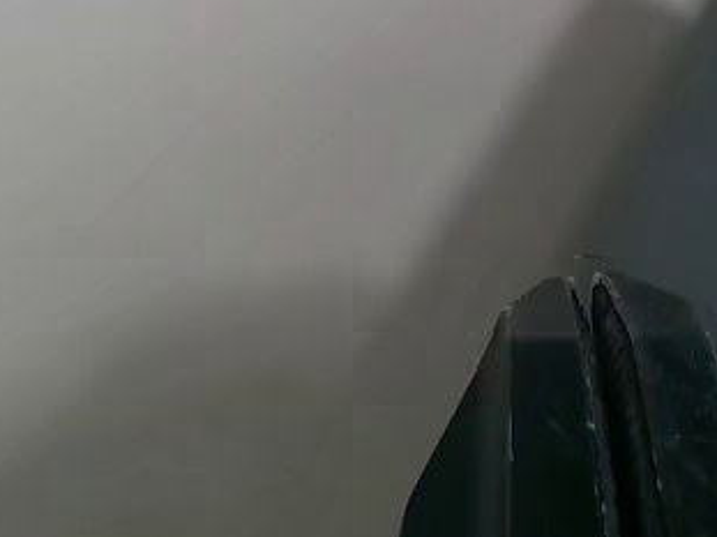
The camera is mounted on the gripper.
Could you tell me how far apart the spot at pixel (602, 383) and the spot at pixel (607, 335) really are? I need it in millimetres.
Approximately 5 millimetres

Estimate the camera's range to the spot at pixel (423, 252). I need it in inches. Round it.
Approximately 5 inches

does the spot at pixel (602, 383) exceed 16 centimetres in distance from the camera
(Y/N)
N

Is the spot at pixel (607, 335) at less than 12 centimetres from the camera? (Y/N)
Y

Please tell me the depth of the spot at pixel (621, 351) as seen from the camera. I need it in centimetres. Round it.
Approximately 7 centimetres

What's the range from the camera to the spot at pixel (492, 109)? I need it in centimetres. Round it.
Approximately 15 centimetres

